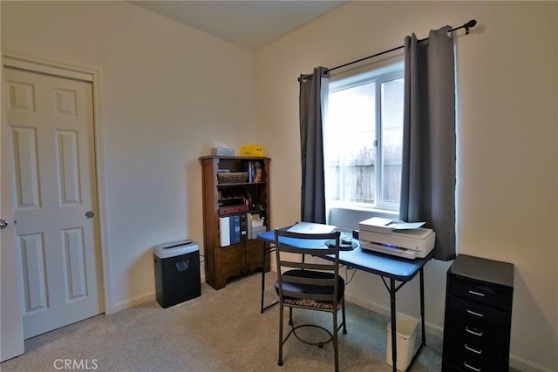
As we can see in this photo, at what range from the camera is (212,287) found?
2.96m

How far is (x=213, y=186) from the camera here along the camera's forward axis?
9.49 ft

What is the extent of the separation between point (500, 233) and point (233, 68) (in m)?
3.13

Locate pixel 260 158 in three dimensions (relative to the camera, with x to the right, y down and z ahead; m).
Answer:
(-0.23, -0.34, 3.25)

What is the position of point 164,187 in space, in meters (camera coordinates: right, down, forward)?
(-1.20, 0.02, 2.79)

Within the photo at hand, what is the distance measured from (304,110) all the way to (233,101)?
3.39ft

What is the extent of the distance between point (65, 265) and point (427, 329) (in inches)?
120

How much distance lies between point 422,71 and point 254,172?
2.00 m

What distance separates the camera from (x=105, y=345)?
202 cm

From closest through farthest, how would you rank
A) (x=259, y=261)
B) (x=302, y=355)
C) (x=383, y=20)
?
(x=302, y=355)
(x=383, y=20)
(x=259, y=261)

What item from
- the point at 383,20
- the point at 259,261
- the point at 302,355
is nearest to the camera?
the point at 302,355

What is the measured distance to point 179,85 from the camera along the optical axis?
9.37ft

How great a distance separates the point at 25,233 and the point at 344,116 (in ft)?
9.66

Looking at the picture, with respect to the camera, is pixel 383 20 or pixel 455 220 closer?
pixel 455 220

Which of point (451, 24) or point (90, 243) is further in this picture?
point (90, 243)

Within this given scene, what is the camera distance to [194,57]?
2.97 metres

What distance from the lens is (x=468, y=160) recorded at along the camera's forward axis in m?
1.86

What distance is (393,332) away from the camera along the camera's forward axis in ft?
5.20

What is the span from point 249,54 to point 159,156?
71.9 inches

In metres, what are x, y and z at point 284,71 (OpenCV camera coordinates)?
(0.07, -1.35, 3.13)

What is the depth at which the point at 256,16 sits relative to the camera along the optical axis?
8.98 ft

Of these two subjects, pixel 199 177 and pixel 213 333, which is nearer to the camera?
pixel 213 333

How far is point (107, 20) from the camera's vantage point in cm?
236
